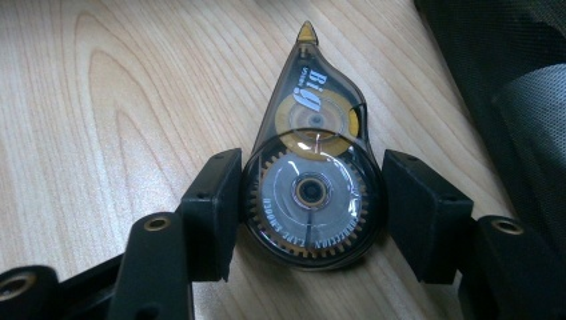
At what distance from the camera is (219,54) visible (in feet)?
0.451

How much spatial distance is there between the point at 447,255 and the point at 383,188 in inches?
0.97

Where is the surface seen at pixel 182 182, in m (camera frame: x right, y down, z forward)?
(-0.039, 0.009, 0.112)

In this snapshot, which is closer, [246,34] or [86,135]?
[86,135]

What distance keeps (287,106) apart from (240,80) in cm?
4.5

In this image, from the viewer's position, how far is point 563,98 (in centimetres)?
9.5

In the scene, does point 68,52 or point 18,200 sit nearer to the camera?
point 18,200

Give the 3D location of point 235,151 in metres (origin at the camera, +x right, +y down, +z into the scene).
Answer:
(-0.015, -0.003, 0.093)

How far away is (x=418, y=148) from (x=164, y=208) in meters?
0.102

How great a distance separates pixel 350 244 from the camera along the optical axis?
81 mm

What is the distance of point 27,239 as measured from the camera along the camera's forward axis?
104 mm

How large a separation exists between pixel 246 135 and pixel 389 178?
59 mm

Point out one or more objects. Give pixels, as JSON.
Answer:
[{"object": "clear correction tape dispenser", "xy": [314, 180]}]

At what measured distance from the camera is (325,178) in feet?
0.274

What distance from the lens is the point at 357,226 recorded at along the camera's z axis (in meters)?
0.081

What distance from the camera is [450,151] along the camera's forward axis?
117 mm

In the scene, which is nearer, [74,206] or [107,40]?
[74,206]

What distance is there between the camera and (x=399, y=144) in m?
0.118
